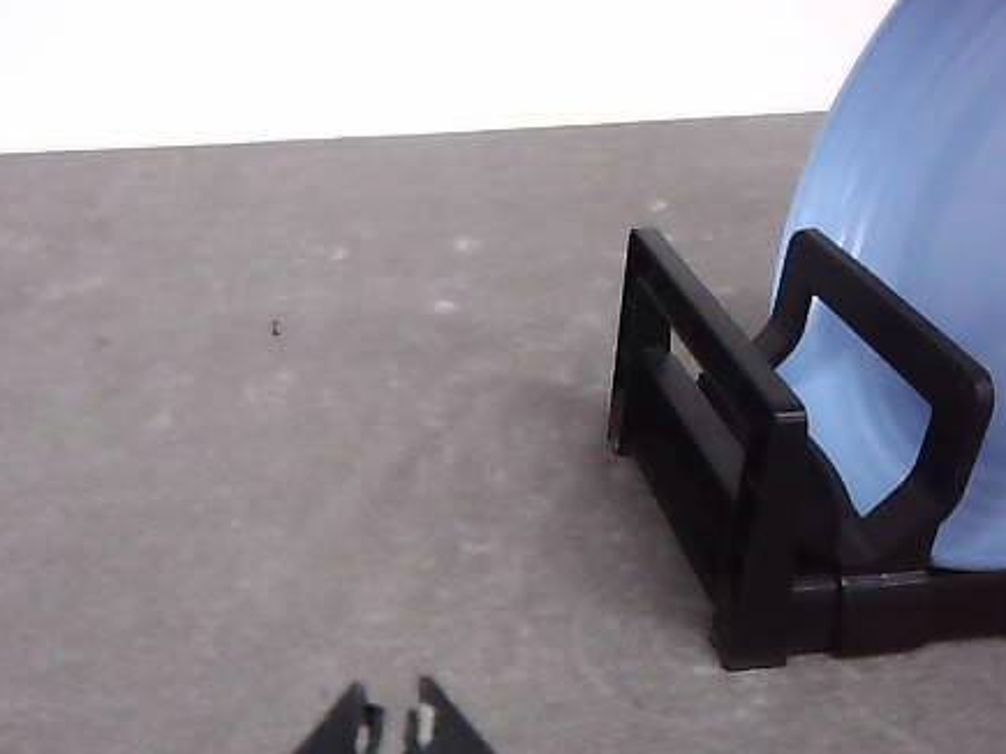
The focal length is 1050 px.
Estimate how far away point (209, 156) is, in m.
0.672
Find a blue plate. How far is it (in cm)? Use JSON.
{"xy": [953, 167], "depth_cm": 33.2}
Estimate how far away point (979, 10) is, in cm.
32.2
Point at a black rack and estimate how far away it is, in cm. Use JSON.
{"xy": [801, 572], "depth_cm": 28.1}
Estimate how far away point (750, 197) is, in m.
0.568
